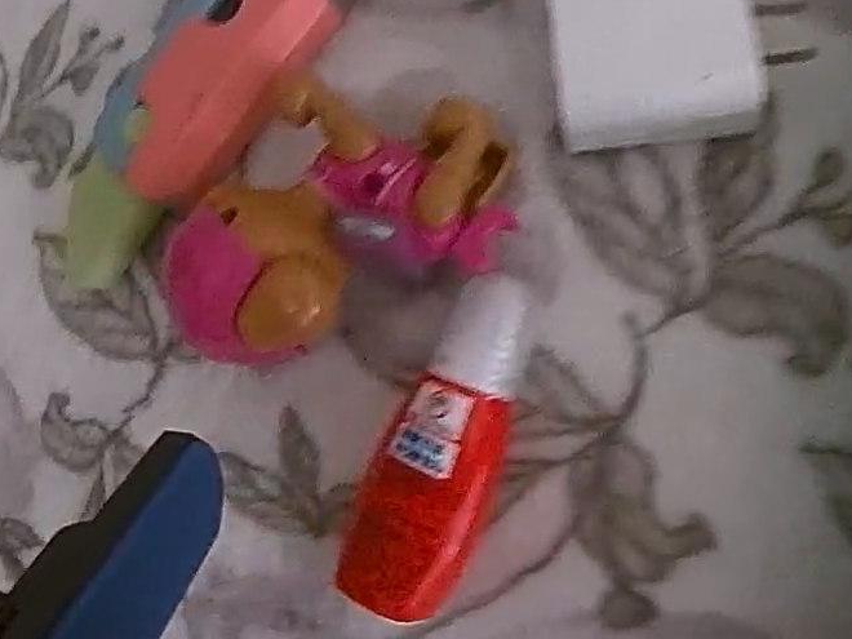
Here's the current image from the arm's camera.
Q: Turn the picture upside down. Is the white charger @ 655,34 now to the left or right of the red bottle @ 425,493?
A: left
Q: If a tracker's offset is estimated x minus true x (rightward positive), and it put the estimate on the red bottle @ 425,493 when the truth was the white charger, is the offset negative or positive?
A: negative
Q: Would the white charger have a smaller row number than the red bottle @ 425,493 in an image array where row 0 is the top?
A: yes
